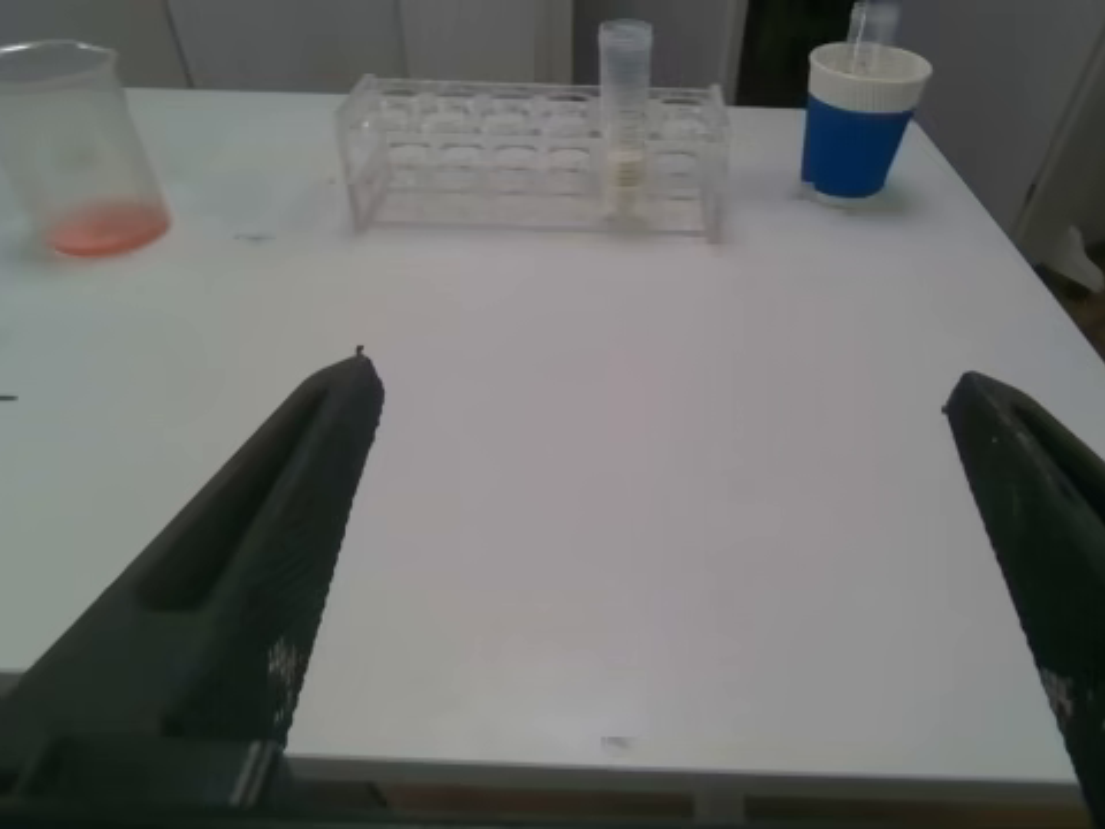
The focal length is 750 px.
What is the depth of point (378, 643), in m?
0.27
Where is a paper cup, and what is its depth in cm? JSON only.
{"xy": [862, 104], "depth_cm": 47.4}
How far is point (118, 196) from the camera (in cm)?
44.1
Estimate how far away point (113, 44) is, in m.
1.29
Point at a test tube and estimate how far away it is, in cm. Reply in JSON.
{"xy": [620, 65], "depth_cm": 43.5}
